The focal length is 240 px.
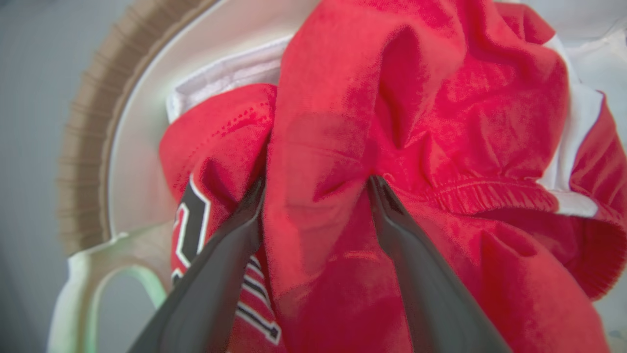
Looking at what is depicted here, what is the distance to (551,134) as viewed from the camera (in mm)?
126

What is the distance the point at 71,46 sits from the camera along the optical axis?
0.254 m

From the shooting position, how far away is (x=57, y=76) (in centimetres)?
25.8

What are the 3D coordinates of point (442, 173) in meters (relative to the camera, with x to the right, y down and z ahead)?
(0.068, 0.002, 0.126)

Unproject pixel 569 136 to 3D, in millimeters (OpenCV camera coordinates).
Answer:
(143, -18, 128)

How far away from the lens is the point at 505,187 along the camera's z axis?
12.6cm

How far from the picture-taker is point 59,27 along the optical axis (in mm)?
256

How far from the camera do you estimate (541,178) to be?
0.138 meters

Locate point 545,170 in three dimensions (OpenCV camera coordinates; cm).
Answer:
(13.7, 0.1, 13.7)

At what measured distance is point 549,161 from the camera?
5.31 inches

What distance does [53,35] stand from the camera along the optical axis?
0.258 meters

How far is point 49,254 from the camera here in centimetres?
26.3
